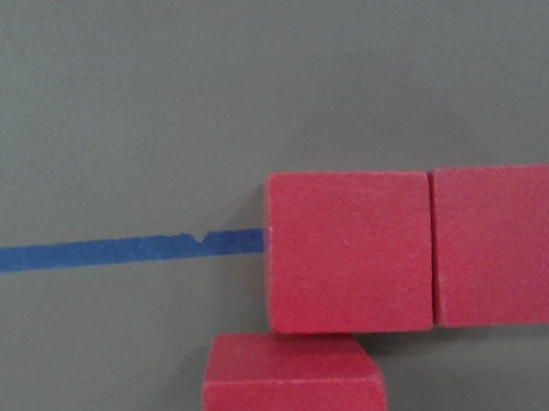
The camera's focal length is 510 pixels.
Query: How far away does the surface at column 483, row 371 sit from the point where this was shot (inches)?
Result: Around 8.3 inches.
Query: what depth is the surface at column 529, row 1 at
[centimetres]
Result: It's roughly 21.6 centimetres from the lens.
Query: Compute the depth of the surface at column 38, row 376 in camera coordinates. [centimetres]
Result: Roughly 20.2 centimetres.
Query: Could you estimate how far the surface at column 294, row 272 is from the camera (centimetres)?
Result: 15.8 centimetres from the camera.
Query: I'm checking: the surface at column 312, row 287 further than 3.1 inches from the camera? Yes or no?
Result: Yes
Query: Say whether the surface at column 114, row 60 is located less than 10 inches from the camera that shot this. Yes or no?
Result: Yes
